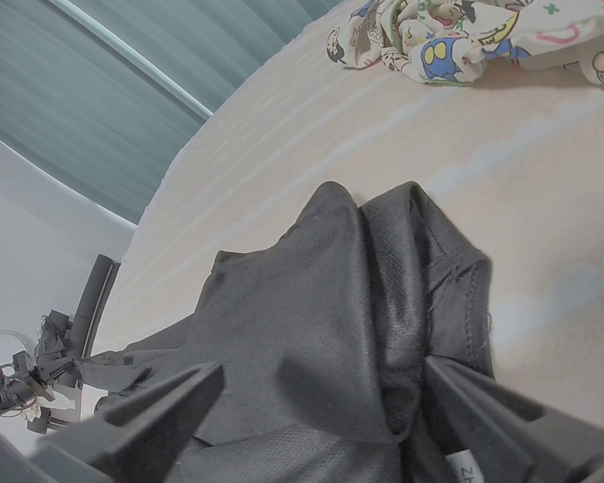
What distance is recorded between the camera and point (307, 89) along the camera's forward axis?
32.0 centimetres

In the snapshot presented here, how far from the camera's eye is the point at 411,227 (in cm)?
9.8

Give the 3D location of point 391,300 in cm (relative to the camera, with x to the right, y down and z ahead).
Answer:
(3.5, 2.3, 8.8)

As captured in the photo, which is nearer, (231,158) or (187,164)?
(231,158)

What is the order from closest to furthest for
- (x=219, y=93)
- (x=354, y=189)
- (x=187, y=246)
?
1. (x=354, y=189)
2. (x=187, y=246)
3. (x=219, y=93)

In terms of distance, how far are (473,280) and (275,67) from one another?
2.681 ft

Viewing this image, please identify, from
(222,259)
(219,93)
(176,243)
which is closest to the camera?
(222,259)

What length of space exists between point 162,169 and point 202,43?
1.05 metres

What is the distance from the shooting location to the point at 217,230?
0.922ft

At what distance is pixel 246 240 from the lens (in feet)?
0.72

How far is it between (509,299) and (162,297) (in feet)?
1.29

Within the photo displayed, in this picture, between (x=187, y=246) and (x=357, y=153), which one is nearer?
(x=357, y=153)

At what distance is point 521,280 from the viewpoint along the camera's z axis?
7.0cm

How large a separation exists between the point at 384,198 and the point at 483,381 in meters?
0.09

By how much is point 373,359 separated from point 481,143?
0.405 feet

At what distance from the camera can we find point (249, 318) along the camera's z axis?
0.14 metres

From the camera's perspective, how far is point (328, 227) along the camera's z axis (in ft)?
0.42

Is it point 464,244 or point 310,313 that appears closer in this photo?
point 464,244

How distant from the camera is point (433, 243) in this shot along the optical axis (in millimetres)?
95

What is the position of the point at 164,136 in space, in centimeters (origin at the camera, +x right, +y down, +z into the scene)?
(-101.2, -76.3, 153.1)

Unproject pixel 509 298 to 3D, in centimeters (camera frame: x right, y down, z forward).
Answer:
(7.9, 2.2, 7.0)

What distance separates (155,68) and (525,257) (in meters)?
1.79

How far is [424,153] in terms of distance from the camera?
128mm
